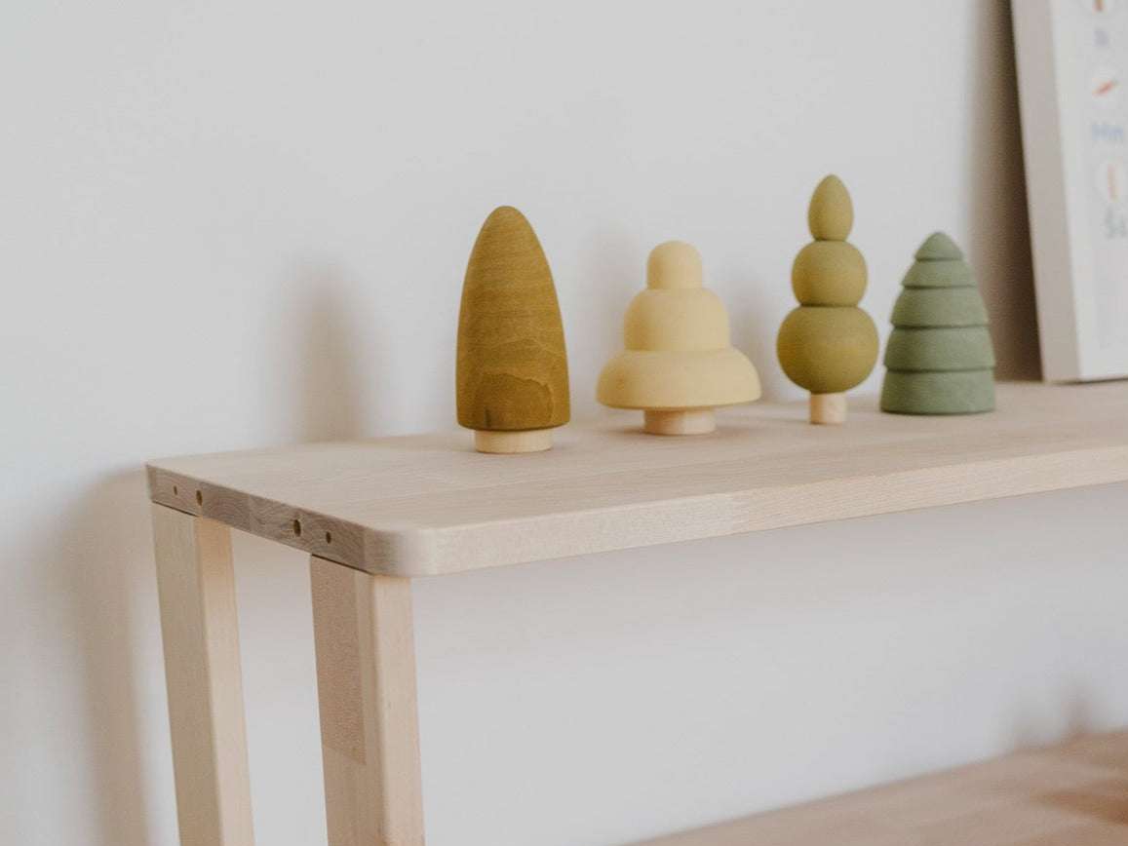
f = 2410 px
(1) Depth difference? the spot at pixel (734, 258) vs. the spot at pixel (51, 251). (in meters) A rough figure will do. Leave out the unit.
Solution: 0.2
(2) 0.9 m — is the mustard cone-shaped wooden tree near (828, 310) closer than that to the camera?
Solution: No
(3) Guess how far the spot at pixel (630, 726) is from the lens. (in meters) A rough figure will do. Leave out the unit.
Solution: 1.4
